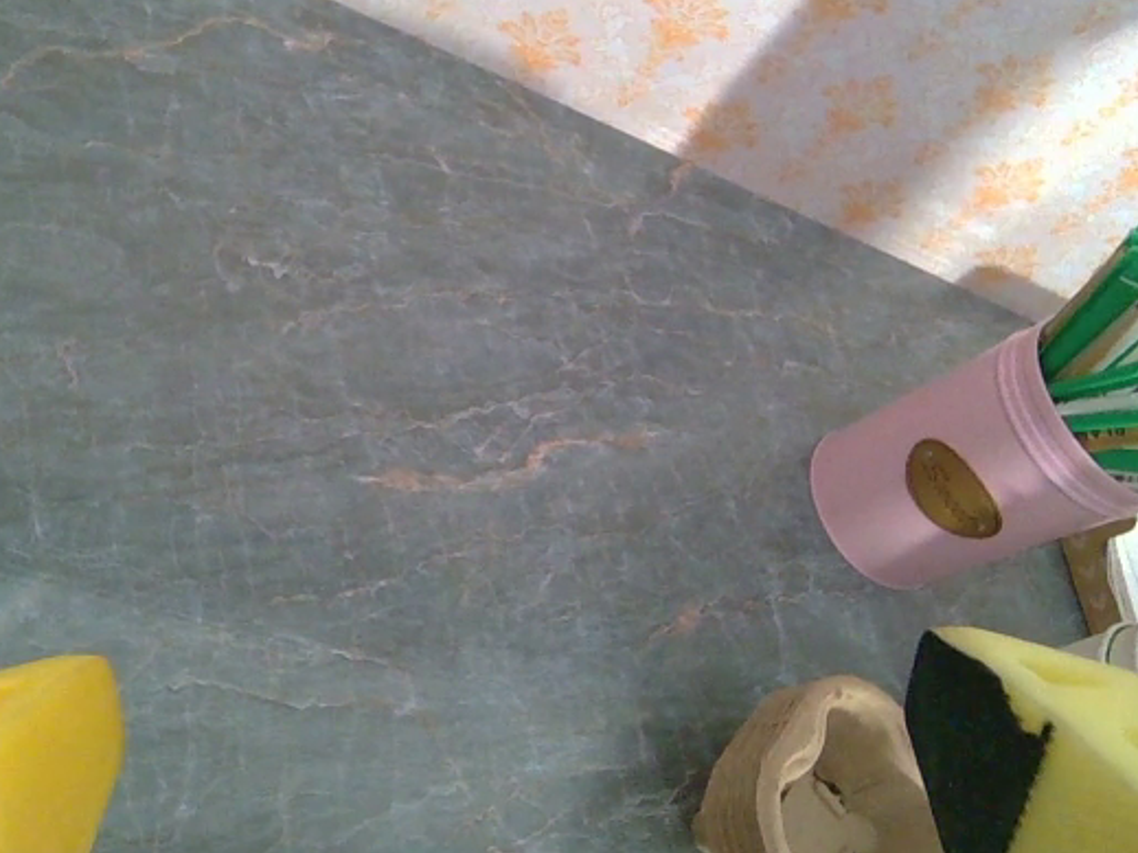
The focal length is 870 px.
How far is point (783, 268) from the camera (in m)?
0.625
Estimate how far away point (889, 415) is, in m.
0.498
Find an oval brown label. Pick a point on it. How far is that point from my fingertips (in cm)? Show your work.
Where the fingertips would meet: at (511, 674), depth ≈ 9.4 cm
Oval brown label: at (946, 490), depth ≈ 45.0 cm
Forward = object depth - fingertip depth = 45.0 - 9.4 = 35.6 cm
Right of the fingertips ≈ 23.3 cm
Down from the fingertips ≈ 3.6 cm
Total distance = √(forward² + right² + down²) = √(35.6² + 23.3² + 3.6²) = 42.7 cm
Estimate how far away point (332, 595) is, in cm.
36.9
